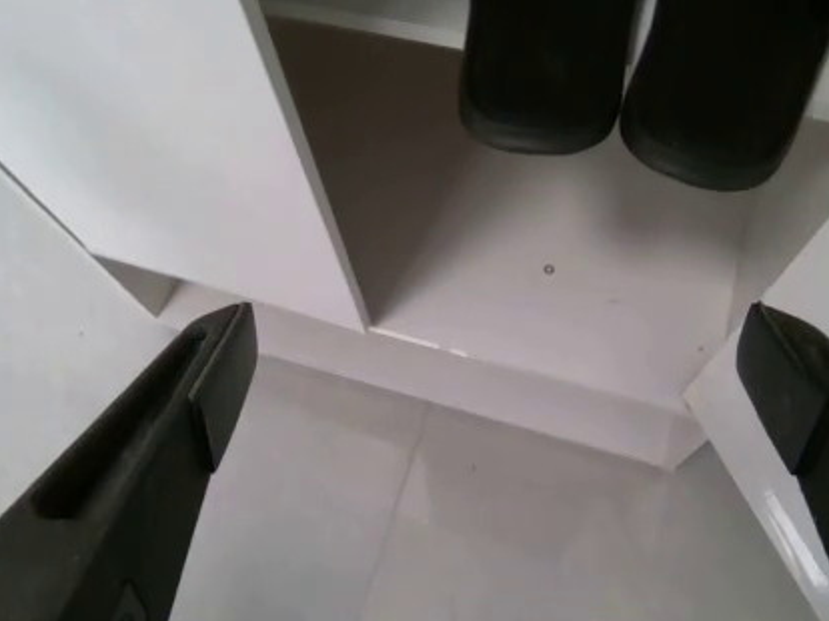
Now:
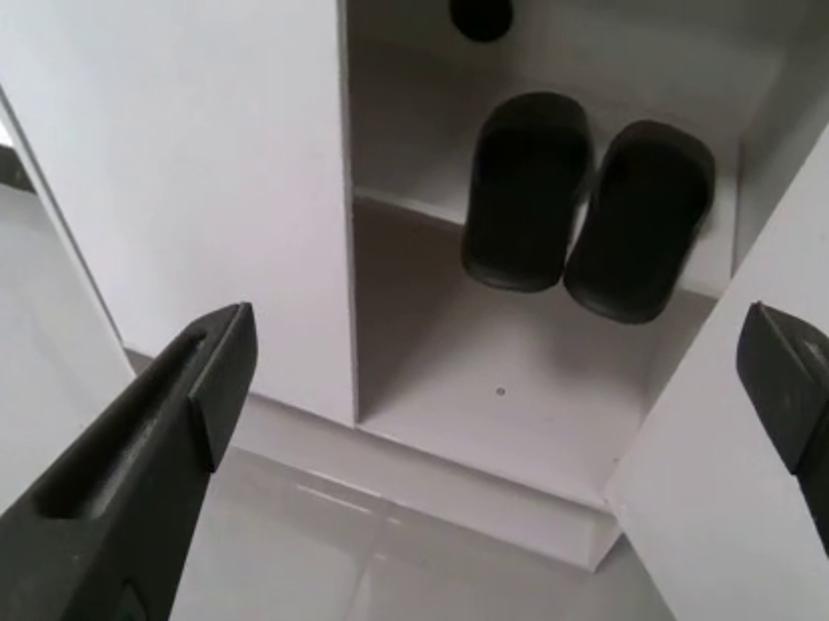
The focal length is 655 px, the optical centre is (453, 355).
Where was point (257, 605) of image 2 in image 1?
[292, 525]
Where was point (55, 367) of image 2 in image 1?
[47, 271]
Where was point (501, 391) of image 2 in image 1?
[549, 269]
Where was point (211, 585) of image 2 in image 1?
[241, 505]
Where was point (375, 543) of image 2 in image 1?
[416, 449]
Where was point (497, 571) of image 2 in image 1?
[558, 474]
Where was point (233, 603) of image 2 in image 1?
[266, 524]
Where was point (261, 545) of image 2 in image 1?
[290, 458]
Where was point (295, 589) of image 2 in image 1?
[331, 505]
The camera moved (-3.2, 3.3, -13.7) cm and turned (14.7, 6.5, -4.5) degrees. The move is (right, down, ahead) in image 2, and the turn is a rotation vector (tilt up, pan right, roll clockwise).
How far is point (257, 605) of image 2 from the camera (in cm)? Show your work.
Same point in image 1: (292, 525)
Lens distortion: small
Corrected for the turn = (292, 525) rotated by (-14.7, -6.5, 4.5) degrees = (165, 714)
Shift in y = 714 - 605 = 109 px
Pixels from centre = 714 - 355 = 359 px
Depth = (focal length · move down - pixels from centre · move ahead) / shift = (655 · 3.3 - 359 · (-13.7)) / 109 = (2161.5 - (-4918.3)) / 109 = 7079.8 / 109 = 65.0 cm
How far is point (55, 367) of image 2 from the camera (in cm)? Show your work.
Same point in image 1: (47, 271)
Lens distortion: small
Corrected for the turn = (47, 271) rotated by (-14.7, -6.5, 4.5) degrees = (-59, 403)
Shift in x = -59 - 55 = -114 px
Pixels from centre = -59 - 453 = -512 px
Depth = (focal length · move right - pixels from centre · move ahead) / shift = (655 · (-3.2) - (-512) · (-13.7)) / (-114) = (-2096 - 7014.4) / (-114) = -9110.4 / (-114) = 79.9 cm
